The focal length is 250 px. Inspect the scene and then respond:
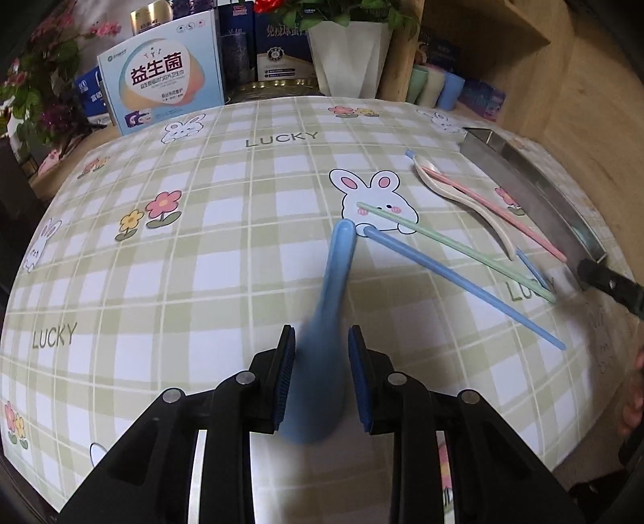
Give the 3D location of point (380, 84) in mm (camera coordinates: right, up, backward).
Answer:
(134, 405, -425)

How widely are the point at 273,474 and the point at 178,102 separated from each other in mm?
609

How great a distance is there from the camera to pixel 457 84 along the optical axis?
1.356ft

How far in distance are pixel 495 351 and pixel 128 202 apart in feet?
1.226

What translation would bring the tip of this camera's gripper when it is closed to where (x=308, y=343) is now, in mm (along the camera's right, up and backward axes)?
(-7, -10, -13)

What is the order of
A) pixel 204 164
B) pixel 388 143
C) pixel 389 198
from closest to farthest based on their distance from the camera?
pixel 389 198
pixel 204 164
pixel 388 143

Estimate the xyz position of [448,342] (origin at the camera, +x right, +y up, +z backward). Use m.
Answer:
(0.086, -0.050, -0.146)

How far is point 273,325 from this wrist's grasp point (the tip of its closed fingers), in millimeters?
34

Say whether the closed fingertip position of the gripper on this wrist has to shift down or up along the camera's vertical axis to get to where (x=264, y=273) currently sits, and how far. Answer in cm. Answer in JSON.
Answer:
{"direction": "up", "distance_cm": 3.1}

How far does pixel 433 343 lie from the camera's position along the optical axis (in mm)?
145

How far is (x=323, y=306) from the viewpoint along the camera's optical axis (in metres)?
0.156

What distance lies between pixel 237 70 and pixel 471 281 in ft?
2.176

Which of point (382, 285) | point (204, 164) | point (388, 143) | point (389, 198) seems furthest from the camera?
point (388, 143)

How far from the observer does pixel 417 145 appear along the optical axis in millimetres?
289

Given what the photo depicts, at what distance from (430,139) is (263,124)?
0.244 m

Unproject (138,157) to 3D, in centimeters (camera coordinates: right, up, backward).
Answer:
(-26.5, 16.1, -26.3)

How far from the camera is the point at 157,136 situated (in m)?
0.298

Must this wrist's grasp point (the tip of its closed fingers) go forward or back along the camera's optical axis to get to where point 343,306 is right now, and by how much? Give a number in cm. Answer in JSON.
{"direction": "forward", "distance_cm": 2.7}

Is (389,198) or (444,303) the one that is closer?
(444,303)

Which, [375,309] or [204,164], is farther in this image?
[204,164]

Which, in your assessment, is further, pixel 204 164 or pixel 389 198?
pixel 204 164

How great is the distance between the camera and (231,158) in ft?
0.818

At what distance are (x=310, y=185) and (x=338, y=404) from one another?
0.605 ft

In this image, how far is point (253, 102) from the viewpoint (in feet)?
1.170

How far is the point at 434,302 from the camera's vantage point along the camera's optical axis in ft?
0.532

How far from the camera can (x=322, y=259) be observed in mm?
177

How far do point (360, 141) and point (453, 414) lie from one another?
300 mm
